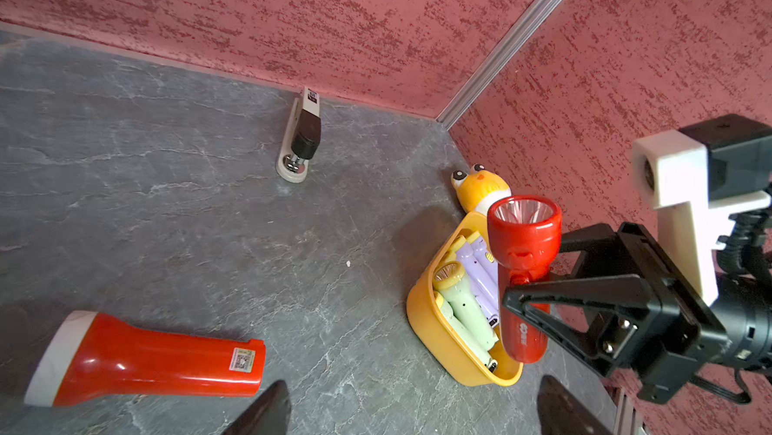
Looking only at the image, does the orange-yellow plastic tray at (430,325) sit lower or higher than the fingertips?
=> In the image, the orange-yellow plastic tray at (430,325) appears higher than the fingertips.
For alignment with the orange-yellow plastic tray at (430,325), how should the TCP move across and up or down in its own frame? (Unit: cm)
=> The gripper should go 1.9cm right and 15.8cm down.
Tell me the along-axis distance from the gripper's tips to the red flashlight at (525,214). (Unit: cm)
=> Approximately 11.8cm.
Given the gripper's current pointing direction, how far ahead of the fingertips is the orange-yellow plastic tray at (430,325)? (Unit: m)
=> Still 0.190m.
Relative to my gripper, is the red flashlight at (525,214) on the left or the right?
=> From what I can see, right.
